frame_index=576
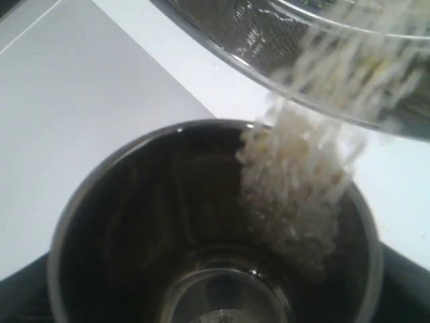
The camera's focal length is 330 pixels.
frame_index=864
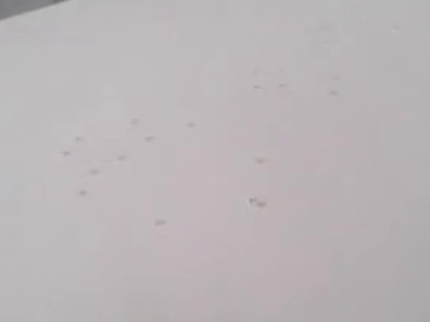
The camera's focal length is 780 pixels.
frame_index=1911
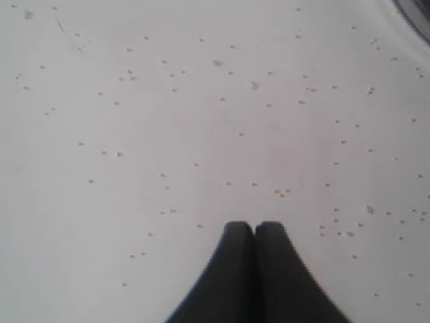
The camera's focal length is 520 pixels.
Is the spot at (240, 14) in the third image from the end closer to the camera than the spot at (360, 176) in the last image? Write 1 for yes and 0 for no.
1
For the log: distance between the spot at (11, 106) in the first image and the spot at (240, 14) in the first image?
836 mm.
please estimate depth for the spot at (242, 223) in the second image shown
233 mm.
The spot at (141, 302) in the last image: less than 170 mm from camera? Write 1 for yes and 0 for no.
0
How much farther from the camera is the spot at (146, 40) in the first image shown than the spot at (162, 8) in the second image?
109 mm.
